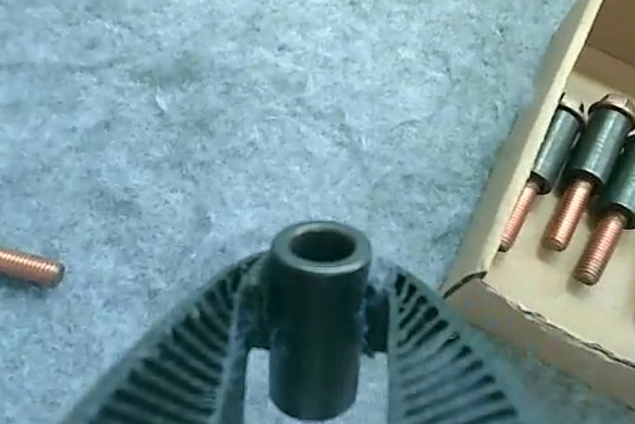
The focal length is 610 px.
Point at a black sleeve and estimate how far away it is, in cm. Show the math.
Pixel: (312, 351)
Endpoints: (318, 222), (318, 420)
Size in the image = 420 - 222 = 198 px
True size: about 4.0 cm
Depth = focal length * true size / size in the image = 610 * 4.0 / 198 = 12.3 cm
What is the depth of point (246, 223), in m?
0.236
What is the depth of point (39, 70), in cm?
25.4
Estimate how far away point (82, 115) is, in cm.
24.8
